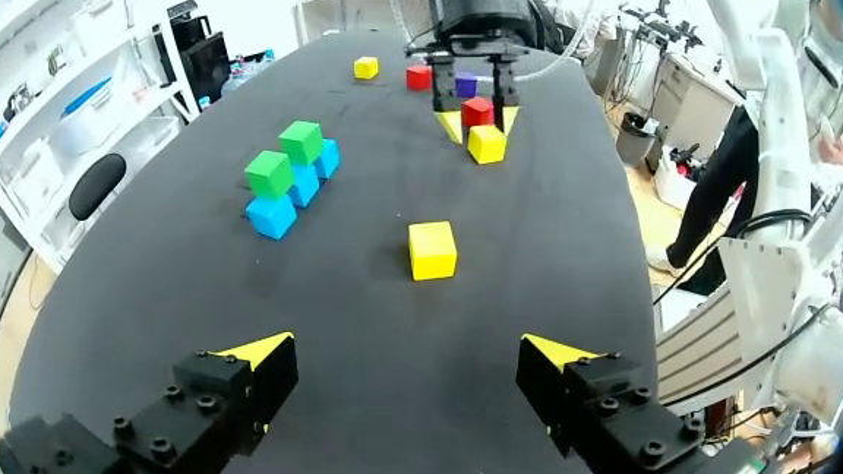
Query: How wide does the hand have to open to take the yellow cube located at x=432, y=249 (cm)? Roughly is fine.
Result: 3 centimetres.
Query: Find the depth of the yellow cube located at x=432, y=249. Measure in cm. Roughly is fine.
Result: 21 centimetres.
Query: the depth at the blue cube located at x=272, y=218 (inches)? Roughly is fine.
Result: 9 inches.
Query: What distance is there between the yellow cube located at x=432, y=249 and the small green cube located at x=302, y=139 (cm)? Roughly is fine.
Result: 15 centimetres.
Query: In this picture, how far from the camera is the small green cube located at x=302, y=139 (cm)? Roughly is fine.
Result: 26 centimetres.
